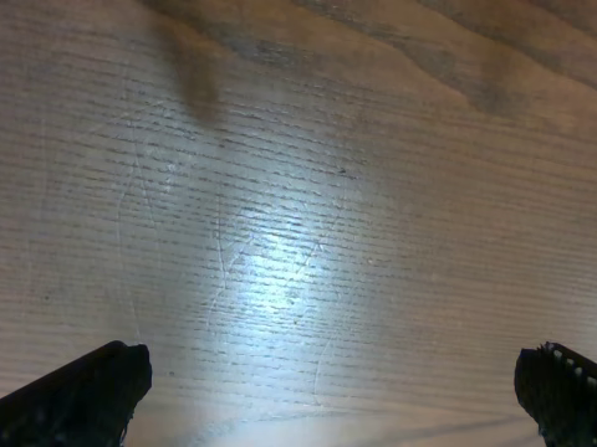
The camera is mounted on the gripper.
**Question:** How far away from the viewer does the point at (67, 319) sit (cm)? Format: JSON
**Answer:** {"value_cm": 18.4}

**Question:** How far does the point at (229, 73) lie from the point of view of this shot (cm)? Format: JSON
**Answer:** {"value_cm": 13.3}

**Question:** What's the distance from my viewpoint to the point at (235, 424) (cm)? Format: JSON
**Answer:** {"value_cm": 23.1}

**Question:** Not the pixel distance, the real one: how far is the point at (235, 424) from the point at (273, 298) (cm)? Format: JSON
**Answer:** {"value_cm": 9.6}

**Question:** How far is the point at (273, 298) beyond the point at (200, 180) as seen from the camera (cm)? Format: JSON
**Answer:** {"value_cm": 3.2}

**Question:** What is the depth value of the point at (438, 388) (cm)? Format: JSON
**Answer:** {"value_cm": 22.5}

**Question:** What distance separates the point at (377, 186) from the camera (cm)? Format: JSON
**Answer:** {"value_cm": 15.6}

